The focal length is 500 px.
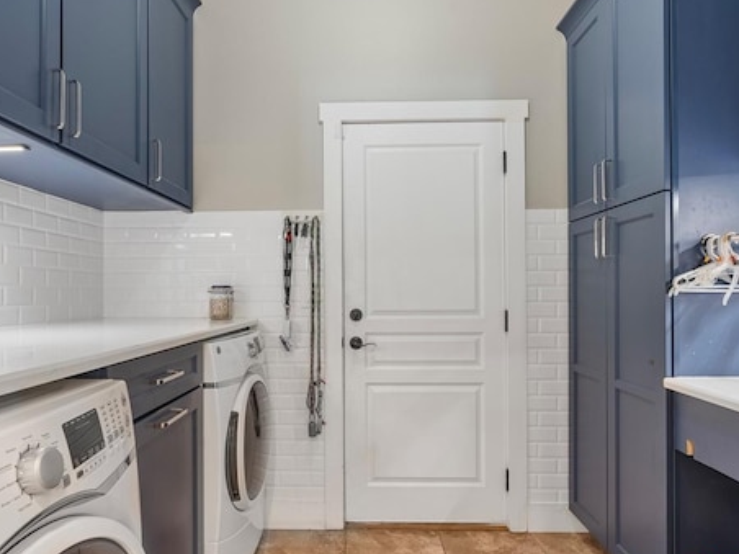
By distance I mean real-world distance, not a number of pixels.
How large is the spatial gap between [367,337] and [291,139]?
1033 millimetres

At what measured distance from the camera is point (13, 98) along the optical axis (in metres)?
1.20

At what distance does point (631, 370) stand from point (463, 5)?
6.03 ft

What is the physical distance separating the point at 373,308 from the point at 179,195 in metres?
1.04

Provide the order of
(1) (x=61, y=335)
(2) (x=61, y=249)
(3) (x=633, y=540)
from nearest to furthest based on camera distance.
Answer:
(1) (x=61, y=335) → (3) (x=633, y=540) → (2) (x=61, y=249)

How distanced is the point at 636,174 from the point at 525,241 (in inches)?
27.5

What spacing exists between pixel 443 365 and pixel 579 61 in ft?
4.97

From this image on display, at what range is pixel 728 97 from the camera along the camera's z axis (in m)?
1.59

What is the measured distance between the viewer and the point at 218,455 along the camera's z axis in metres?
1.58

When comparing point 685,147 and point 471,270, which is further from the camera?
point 471,270

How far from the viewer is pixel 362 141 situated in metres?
2.41

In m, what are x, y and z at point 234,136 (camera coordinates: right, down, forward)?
(-0.67, -0.69, 2.43)

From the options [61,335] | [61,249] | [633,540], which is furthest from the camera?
[61,249]

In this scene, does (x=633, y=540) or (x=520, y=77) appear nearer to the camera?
(x=633, y=540)

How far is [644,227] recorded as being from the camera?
5.52 feet

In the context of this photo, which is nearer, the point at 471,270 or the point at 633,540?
the point at 633,540

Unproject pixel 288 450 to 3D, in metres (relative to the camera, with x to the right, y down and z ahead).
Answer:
(-0.40, 0.84, 2.37)

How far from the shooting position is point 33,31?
1267 mm

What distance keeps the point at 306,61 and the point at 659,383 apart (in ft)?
6.68

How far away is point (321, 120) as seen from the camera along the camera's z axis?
95.1 inches

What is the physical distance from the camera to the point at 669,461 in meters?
1.56

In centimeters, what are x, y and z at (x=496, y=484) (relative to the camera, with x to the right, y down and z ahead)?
(60, 100, 237)

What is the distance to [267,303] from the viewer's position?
2.40 meters
